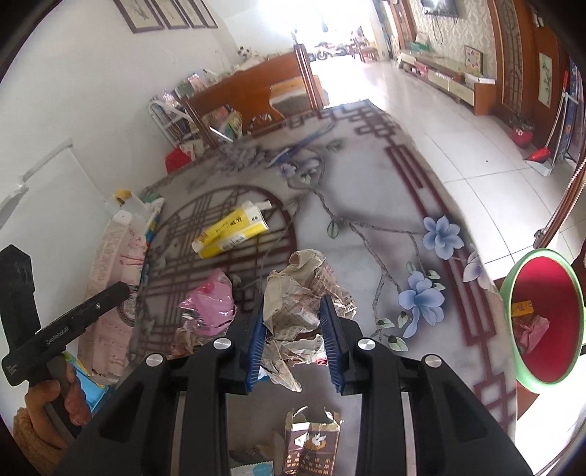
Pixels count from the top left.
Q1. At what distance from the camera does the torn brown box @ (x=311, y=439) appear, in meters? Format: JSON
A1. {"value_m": 0.149}

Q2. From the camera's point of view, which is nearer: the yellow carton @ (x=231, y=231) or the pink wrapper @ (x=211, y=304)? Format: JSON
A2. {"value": "pink wrapper"}

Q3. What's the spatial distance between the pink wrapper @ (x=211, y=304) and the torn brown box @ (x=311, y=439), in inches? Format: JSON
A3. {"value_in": 6.7}

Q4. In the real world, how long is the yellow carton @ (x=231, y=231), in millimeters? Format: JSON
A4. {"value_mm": 118}

